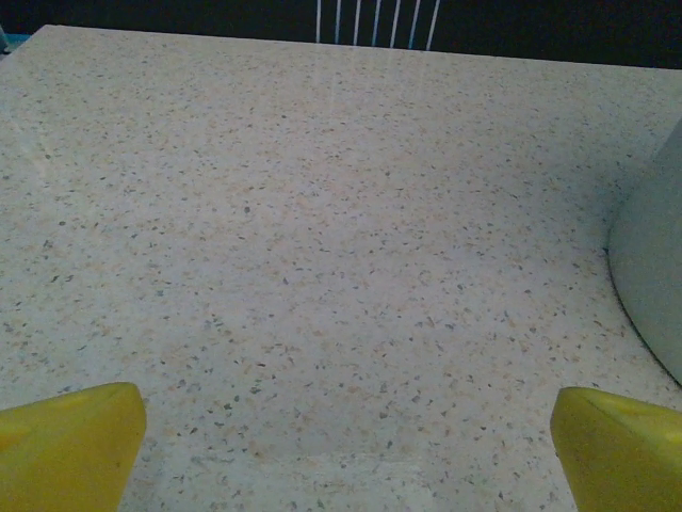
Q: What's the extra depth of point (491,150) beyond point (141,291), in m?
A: 0.105 meters more distance.
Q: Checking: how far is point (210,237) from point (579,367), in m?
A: roughly 0.193 meters
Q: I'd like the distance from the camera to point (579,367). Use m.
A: It's about 0.188 meters away.
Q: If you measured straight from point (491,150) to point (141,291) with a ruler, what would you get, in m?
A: About 0.249 meters, straight-line.
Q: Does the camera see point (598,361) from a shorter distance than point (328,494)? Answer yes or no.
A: no
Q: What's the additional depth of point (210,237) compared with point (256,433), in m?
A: It's 0.065 meters farther away.
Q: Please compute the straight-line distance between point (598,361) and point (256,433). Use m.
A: approx 0.157 meters
